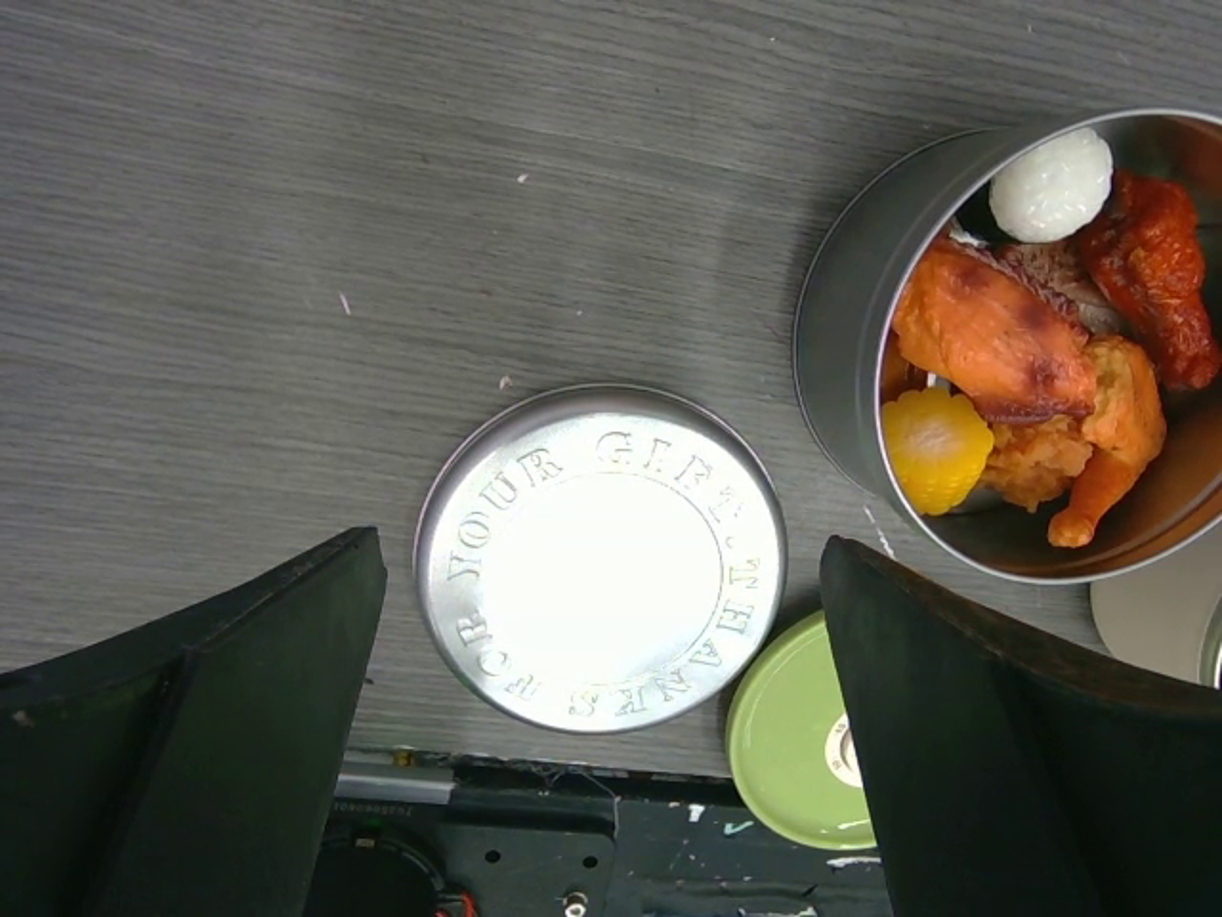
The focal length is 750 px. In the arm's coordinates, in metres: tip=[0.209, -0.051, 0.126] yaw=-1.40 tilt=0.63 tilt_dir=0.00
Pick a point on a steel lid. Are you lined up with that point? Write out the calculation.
Steel lid: at (600, 535)
Spot straight below the gripper: (566, 434)
Offset right in the image ≈ 0.012 m
Offset up in the image ≈ -0.037 m
Image right, in the arm's axes = (cos(yaw), sin(yaw)) = (cos(-1.40), sin(-1.40)) = (0.170, -0.985)
Image up, in the arm's axes = (-sin(yaw), cos(yaw)) = (0.985, 0.170)
Move = offset right × image right + offset up × image up = 0.012 × (0.170, -0.985) + (-0.037) × (0.985, 0.170) = (-0.034, -0.018) m
Goal = tip + move = (0.209, -0.051) + (-0.034, -0.018) = (0.175, -0.069) m
Length of the move = √((-0.034)² + (-0.018)²) = 0.038 m
Lined up (within 0.02 m)? 0.038 ≥ 0.02, so no
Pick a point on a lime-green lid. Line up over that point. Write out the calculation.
Lime-green lid: at (795, 772)
Spot straight below the gripper: (566, 434)
Offset right in the image ≈ 0.092 m
Offset up in the image ≈ -0.144 m
Image right, in the arm's axes = (cos(yaw), sin(yaw)) = (cos(-1.40), sin(-1.40)) = (0.170, -0.985)
Image up, in the arm's axes = (-sin(yaw), cos(yaw)) = (0.985, 0.170)
Move = offset right × image right + offset up × image up = 0.092 × (0.170, -0.985) + (-0.144) × (0.985, 0.170) = (-0.126, -0.115) m
Goal = tip + move = (0.209, -0.051) + (-0.126, -0.115) = (0.083, -0.166) m
Length of the move = √((-0.126)² + (-0.115)²) = 0.171 m
Already lined up (within 0.02 m)? 0.171 ≥ 0.02, so no
